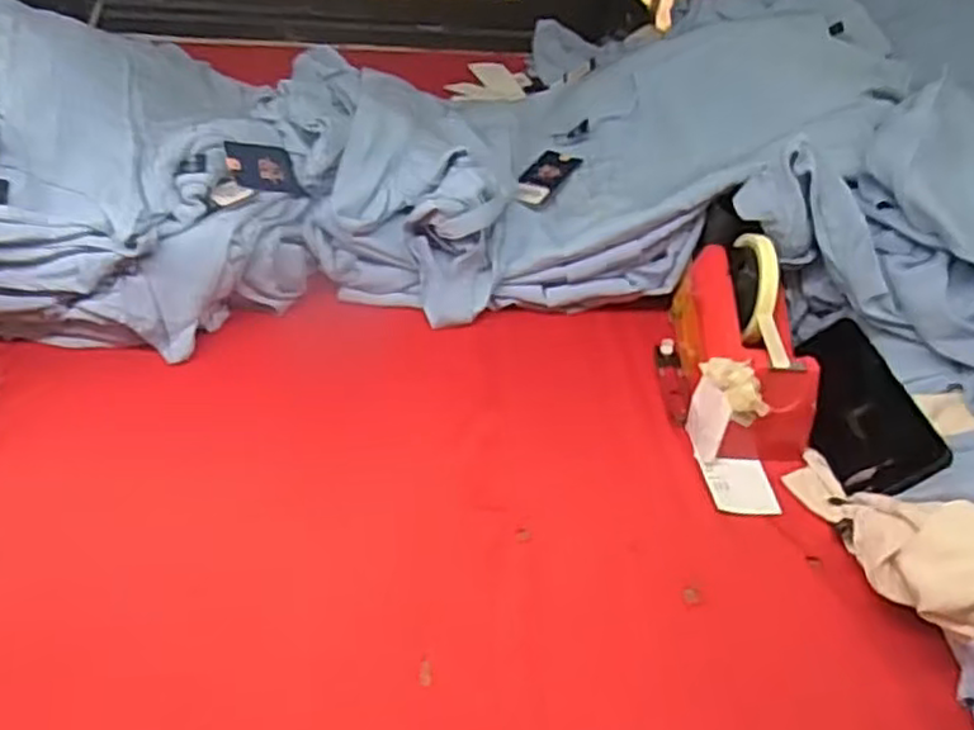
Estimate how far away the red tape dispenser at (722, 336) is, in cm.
69.9
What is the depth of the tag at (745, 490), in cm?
64.8
